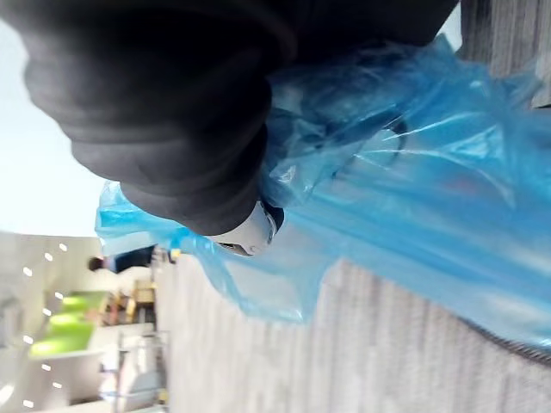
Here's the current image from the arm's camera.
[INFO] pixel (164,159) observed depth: 107 mm.
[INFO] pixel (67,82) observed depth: 113 mm.
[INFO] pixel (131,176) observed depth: 121 mm.
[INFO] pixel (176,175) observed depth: 112 mm.
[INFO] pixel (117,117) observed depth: 118 mm.
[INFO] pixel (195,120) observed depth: 98 mm.
